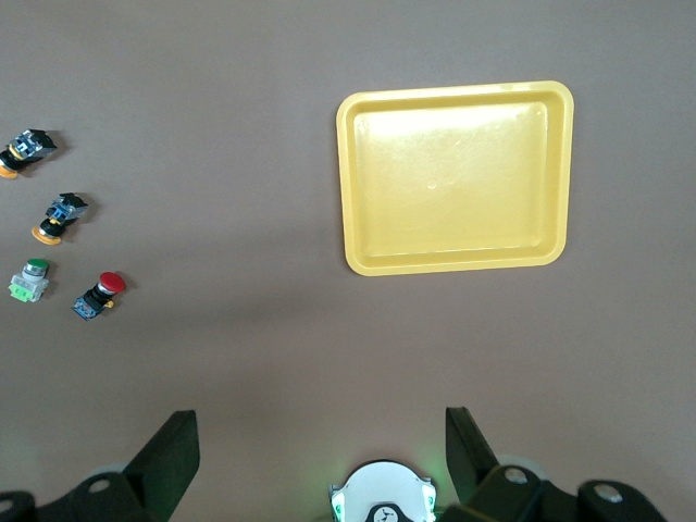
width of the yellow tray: 0.335 m
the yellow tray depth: 0.610 m
